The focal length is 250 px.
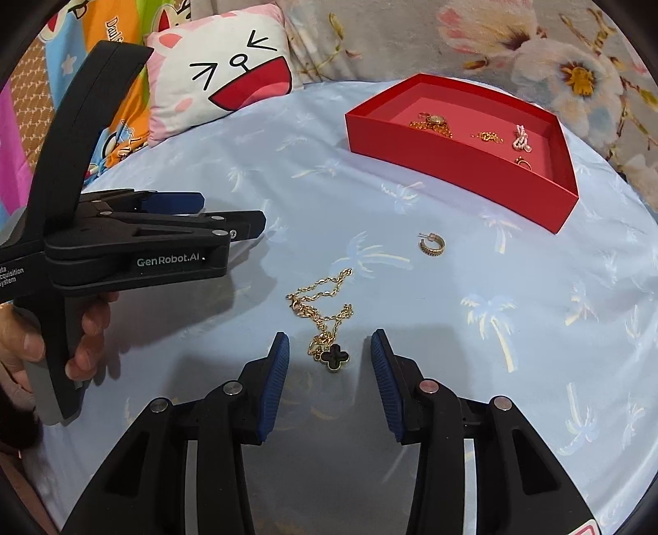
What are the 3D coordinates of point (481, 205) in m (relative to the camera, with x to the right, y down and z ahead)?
(0.135, -0.064, 0.194)

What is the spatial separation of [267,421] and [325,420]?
0.135ft

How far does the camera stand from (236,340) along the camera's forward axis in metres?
0.13

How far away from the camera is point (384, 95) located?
262 millimetres

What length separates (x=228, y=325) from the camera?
137 millimetres

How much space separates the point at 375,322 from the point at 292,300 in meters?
0.05

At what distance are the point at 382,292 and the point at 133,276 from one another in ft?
0.41

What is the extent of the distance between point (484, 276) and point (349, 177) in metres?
0.15

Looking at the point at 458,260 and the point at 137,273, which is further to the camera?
the point at 458,260

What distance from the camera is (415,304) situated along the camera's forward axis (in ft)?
0.46

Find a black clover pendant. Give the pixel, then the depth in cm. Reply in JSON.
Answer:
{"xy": [334, 356], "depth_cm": 12.3}

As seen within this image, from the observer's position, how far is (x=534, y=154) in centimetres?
23.0

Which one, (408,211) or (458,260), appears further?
(408,211)

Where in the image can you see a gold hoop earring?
(430, 246)

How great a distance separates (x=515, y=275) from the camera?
0.480 ft

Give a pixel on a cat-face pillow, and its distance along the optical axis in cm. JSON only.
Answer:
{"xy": [222, 77], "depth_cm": 36.4}

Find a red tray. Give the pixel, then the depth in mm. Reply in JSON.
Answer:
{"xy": [460, 164], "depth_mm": 192}

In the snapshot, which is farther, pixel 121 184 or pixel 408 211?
pixel 121 184

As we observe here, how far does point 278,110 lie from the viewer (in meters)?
0.38

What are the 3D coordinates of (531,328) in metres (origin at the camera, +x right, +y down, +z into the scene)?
(0.126, 0.032, 0.121)

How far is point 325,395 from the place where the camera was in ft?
0.37
